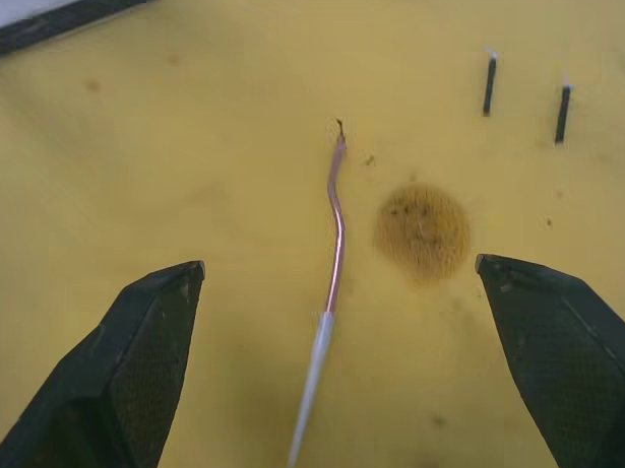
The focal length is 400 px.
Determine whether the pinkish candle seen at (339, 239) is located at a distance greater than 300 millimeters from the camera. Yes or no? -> No
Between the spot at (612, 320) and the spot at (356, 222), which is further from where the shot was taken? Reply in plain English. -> The spot at (356, 222) is the more distant one.
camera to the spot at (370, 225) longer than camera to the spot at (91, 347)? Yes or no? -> Yes
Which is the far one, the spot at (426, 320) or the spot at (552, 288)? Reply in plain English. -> Probably the spot at (426, 320).
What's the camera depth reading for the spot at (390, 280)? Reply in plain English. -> About 131 millimeters from the camera.
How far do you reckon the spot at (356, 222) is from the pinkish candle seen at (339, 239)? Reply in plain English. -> 9 millimeters or so.
